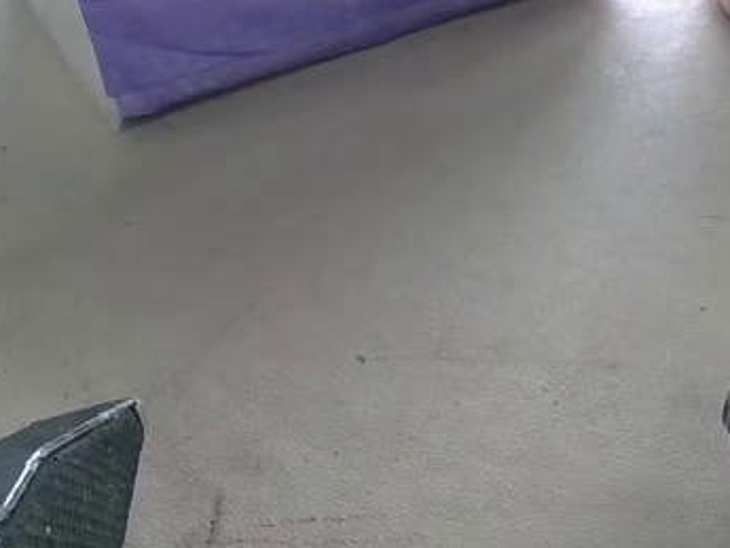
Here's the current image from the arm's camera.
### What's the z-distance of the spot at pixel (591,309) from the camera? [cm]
12.5cm

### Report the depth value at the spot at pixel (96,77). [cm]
15.6cm

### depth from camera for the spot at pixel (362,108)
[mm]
164mm

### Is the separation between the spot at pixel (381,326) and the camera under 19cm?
yes

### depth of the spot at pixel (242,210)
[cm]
14.3cm

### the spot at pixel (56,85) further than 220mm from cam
no

